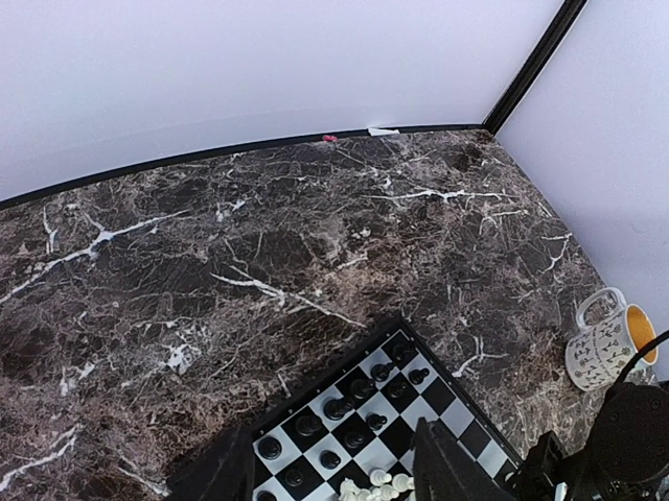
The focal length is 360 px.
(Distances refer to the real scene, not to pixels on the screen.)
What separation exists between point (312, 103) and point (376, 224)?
206 millimetres

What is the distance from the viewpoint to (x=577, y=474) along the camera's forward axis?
0.188 metres

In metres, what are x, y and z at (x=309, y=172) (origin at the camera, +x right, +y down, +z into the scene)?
(-0.021, -0.107, 0.478)

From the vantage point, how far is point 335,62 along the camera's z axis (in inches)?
17.63

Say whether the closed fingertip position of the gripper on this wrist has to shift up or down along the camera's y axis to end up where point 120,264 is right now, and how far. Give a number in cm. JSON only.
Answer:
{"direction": "up", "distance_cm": 4.1}

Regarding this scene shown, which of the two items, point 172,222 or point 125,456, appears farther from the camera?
point 172,222

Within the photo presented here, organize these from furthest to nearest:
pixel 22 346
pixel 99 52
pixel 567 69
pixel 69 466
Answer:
1. pixel 567 69
2. pixel 99 52
3. pixel 22 346
4. pixel 69 466

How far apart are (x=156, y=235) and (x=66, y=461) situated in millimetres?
252

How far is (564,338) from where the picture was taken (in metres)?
0.444

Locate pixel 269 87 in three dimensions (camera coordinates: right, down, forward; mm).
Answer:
(-74, -218, 436)

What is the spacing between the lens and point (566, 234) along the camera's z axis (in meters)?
0.591

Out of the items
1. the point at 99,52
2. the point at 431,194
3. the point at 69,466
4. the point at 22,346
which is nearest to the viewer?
the point at 69,466

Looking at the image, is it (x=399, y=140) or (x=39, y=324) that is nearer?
(x=39, y=324)

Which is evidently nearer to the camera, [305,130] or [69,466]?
[69,466]

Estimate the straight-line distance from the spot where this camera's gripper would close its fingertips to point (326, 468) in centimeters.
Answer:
21.8

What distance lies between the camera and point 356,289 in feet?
1.303

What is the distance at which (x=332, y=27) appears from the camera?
0.396m

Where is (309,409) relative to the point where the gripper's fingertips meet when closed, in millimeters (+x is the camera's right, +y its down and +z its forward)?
(-16, 84, 203)

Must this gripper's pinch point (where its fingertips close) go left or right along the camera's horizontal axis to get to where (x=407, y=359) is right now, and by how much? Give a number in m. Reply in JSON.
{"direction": "right", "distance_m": 0.081}

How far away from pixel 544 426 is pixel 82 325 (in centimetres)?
53.6

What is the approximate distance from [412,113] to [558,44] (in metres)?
0.380

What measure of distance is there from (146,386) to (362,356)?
0.205 meters

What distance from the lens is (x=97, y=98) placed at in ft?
1.052

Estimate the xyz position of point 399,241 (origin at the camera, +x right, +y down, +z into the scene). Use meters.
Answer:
(0.095, -0.013, 0.453)

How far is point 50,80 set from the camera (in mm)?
268

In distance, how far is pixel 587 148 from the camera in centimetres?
58.4

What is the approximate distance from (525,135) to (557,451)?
0.703m
